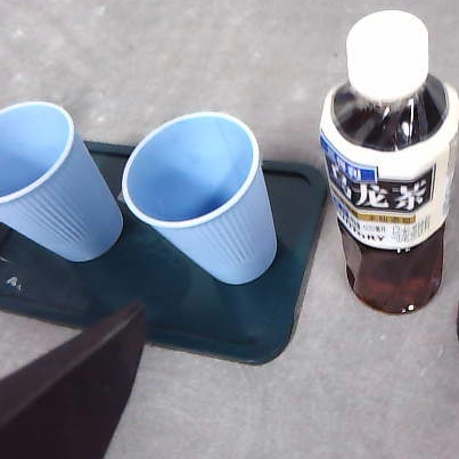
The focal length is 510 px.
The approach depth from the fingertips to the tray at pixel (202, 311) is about 21 cm.
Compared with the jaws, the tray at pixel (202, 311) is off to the left.
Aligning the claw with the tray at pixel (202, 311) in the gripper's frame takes 7 cm to the left and 14 cm down.
